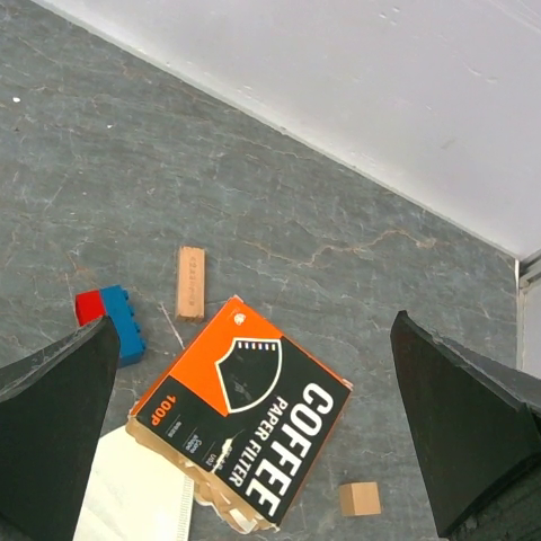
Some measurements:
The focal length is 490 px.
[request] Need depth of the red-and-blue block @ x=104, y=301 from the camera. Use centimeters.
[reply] 40.9 cm.
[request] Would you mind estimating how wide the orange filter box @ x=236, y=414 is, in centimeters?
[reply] 13.4 cm.
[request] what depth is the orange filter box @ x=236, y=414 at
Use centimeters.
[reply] 37.6 cm.
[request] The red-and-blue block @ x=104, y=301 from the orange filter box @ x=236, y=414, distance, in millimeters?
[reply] 145 mm.
